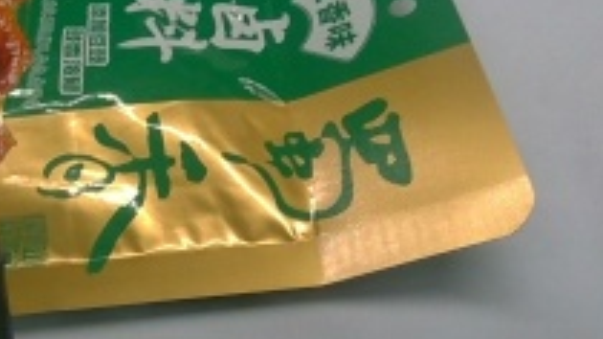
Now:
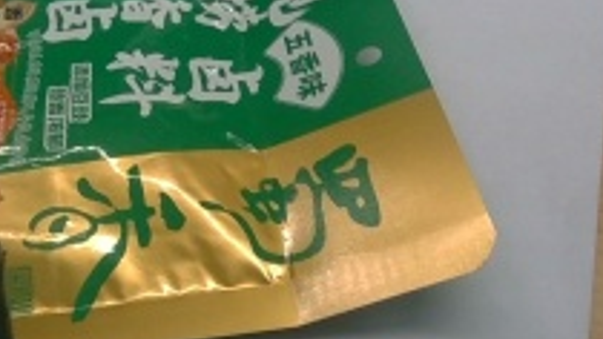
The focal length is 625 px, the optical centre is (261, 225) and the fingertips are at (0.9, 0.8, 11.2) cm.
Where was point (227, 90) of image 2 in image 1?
[252, 39]
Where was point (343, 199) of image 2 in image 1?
[372, 156]
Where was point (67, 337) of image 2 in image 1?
[82, 289]
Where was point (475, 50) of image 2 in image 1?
[511, 6]
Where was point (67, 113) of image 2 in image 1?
[84, 56]
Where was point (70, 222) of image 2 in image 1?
[86, 170]
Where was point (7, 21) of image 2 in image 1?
out of view
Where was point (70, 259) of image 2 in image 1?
[86, 209]
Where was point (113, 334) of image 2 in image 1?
[130, 287]
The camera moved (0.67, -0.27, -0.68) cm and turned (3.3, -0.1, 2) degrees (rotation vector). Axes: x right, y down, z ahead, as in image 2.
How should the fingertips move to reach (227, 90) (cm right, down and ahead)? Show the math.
Same point in image 1: (252, 39)
Lens distortion: small
Without the rotation = (252, 39) rotated by (-3.3, 0.1, -2) degrees = (247, 78)
Parallax in x = 247 − 227 = 20 px
Pixels from centre = 247 − 261 = -14 px
Depth = (focal length × move right − pixels from centre × move ahead) / parallax = (625 × 0.67 − (-14) × (-0.68)) / 20 = (418.75 − 9.52) / 20 = 409.23 / 20 = 20.5 cm
Right of the camera = (x − centre x) × depth / focal length = (227 − 261) × 20.5 / 625 = -1.1 cm
Down from the camera = (y − centre y) × depth / focal length = (90 − 225) × 20.5 / 625 = -4.4 cm
From the fingertips = (right, down, depth) − fingertips = (-1.1, -4.4, 20.5) − (0.9, 0.8, 11.2) = (-2.0, -5.2, 9.3) cm
Between the fingers? no
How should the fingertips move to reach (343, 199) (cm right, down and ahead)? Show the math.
Same point in image 1: (372, 156)
Lens distortion: small
Without the rotation = (372, 156) rotated by (-3.3, 0.1, -2) degrees = (371, 188)
Parallax in x = 371 − 343 = 28 px
Pixels from centre = 371 − 261 = 110 px
Depth = (focal length × move right − pixels from centre × move ahead) / parallax = (625 × 0.67 − 110 × (-0.68)) / 28 = (418.75 − (-74.8)) / 28 = 493.55 / 28 = 17.6 cm
Right of the camera = (x − centre x) × depth / focal length = (343 − 261) × 17.6 / 625 = 2.3 cm
Down from the camera = (y − centre y) × depth / focal length = (199 − 225) × 17.6 / 625 = -0.7 cm
From the fingertips = (right, down, depth) − fingertips = (2.3, -0.7, 17.6) − (0.9, 0.8, 11.2) = (1.4, -1.5, 6.4) cm
Between the fingers? no
